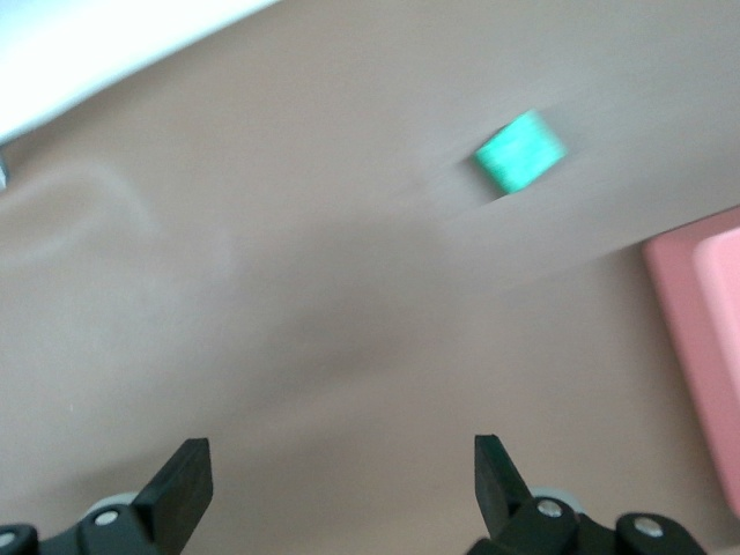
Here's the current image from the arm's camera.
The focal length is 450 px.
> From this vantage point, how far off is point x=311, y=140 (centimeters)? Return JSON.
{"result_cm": 43.7}
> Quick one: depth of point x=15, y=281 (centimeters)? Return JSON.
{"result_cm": 49.6}
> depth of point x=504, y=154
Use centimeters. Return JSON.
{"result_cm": 37.9}
